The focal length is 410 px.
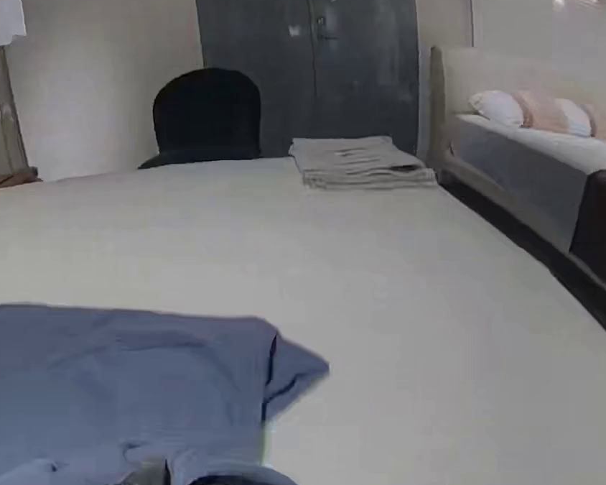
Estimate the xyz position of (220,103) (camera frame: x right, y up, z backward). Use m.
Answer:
(-0.337, 0.615, -1.719)

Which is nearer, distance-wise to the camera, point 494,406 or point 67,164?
point 494,406

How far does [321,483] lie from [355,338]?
182mm

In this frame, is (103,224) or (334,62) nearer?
(103,224)

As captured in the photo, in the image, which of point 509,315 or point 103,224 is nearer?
point 509,315

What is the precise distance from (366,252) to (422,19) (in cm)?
255.6

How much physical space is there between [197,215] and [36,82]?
2303mm

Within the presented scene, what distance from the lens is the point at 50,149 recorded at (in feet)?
7.722

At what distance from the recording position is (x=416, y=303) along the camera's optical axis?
496 mm

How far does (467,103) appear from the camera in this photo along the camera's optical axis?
2521mm

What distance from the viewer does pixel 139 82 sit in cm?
236.2

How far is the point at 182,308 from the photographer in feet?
1.532

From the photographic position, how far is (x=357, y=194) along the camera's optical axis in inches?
34.48

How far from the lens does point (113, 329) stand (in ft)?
1.270

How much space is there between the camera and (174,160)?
158.3 centimetres

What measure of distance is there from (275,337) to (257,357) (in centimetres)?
4.1

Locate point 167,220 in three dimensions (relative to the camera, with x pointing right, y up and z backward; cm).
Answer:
(-25.1, 4.3, -73.7)

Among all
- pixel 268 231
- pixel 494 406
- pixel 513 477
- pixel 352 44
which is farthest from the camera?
pixel 352 44

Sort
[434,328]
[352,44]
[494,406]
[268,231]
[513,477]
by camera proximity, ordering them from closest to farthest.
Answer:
1. [513,477]
2. [494,406]
3. [434,328]
4. [268,231]
5. [352,44]

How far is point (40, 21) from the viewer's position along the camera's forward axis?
204.3 centimetres

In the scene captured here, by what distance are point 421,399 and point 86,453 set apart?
0.289 metres

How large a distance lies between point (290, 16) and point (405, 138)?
1.123 metres

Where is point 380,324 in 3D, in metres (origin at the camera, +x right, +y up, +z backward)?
(0.089, -0.089, -0.454)
